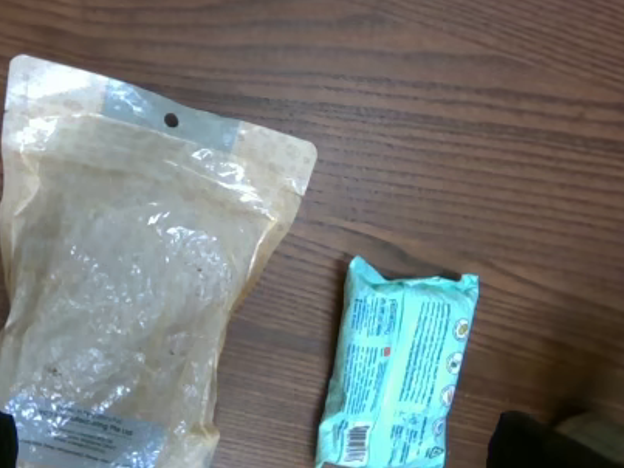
From the jaws, the tan pouch located at x=154, y=186 is off to the left as seen in the photo.
In image coordinates, the gripper lies on the following side of the teal packet located at x=408, y=315: left.
The small barcode located at x=356, y=447 lies, in relation to the tan pouch located at x=154, y=186, on the right side of it in the image.
